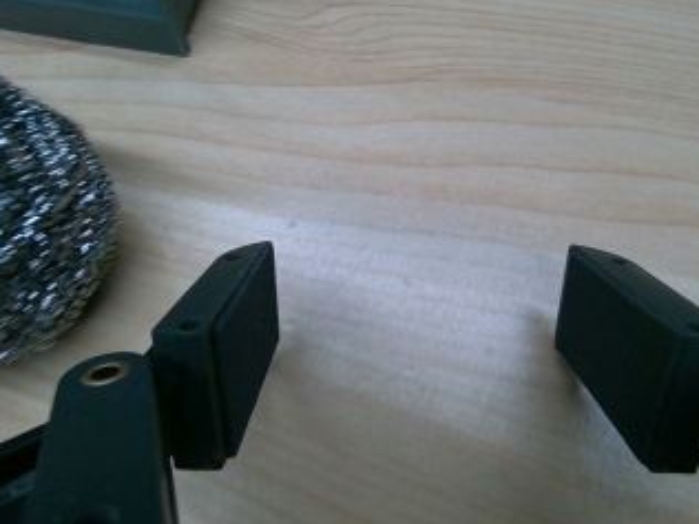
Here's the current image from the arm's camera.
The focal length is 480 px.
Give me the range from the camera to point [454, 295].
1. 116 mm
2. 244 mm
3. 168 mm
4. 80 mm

1. 116 mm

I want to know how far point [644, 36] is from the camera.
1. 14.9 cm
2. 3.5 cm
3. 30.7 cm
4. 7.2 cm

1. 14.9 cm

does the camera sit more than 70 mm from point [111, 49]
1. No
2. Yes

2. Yes

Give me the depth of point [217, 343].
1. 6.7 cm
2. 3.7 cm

1. 6.7 cm

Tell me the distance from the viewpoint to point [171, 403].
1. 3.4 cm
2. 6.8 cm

2. 6.8 cm

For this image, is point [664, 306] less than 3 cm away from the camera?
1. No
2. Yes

1. No

